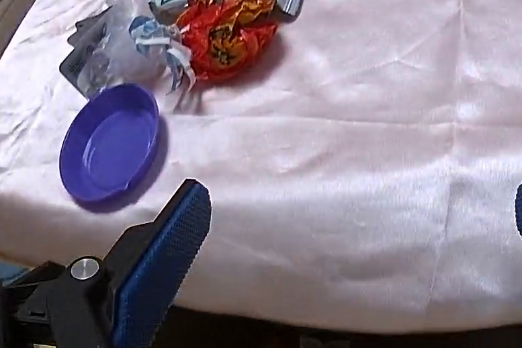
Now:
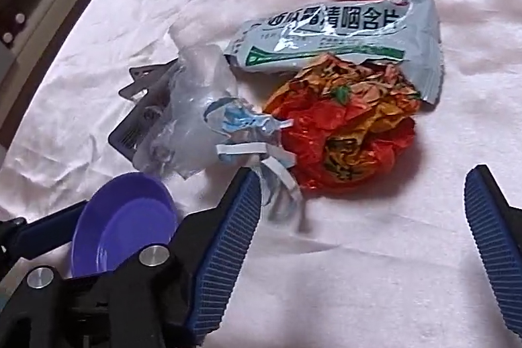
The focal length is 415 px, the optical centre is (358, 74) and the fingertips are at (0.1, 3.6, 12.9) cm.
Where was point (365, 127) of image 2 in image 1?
[234, 17]
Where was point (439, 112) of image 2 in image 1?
[298, 21]
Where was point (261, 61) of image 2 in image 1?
out of view
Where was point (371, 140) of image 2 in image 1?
[240, 28]
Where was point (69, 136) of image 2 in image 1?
[25, 91]
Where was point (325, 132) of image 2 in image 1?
[209, 26]
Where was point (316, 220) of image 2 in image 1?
[208, 102]
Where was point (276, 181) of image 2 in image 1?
[177, 66]
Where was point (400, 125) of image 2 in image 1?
[259, 16]
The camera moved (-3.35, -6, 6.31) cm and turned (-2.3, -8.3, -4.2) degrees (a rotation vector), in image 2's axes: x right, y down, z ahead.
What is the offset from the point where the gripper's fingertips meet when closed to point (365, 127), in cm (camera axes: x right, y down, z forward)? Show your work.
In image 1: (234, 17)
Lens distortion: small
With the camera's turn undone = (234, 17) rotated by (2.3, 8.3, 4.2) degrees = (301, -5)
Shift in y = -5 − 127 = -132 px
Pixels from centre = -5 − 74 = -79 px
Depth = (focal length × move down − pixels from centre × move ahead) ÷ shift = (415 × (-6) − (-79) × 6.31) ÷ (-132) = (-2490 − (-498.49)) ÷ (-132) = -1991.51 ÷ (-132) = 15.1 cm
Right of the camera = (x − centre x) × depth ÷ focal length = (365 − 358) × 15.1 ÷ 415 = 0.3 cm
Down from the camera = (y − centre y) × depth ÷ focal length = (127 − 74) × 15.1 ÷ 415 = 1.9 cm
Offset = (right, down, depth) − fingertips = (0.3, 1.9, 15.1) − (0.1, 3.6, 12.9) = (0.2, -1.7, 2.2) cm
Is that point where the fingertips would close? no
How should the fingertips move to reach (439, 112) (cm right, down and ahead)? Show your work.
In image 1: (298, 21)
Lens distortion: small
With the camera's turn undone = (298, 21) rotated by (2.3, 8.3, 4.2) degrees = (363, 3)
Shift in y = 3 − 112 = -109 px
Pixels from centre = 3 − 74 = -71 px
Depth = (focal length × move down − pixels from centre × move ahead) ÷ shift = (415 × (-6) − (-71) × 6.31) ÷ (-109) = (-2490 − (-448.01)) ÷ (-109) = -2041.99 ÷ (-109) = 18.7 cm
Right of the camera = (x − centre x) × depth ÷ focal length = (439 − 358) × 18.7 ÷ 415 = 3.6 cm
Down from the camera = (y − centre y) × depth ÷ focal length = (112 − 74) × 18.7 ÷ 415 = 1.7 cm
Offset = (right, down, depth) − fingertips = (3.6, 1.7, 18.7) − (0.1, 3.6, 12.9) = (3.5, -1.9, 5.8) cm
Is that point where the fingertips would close? no
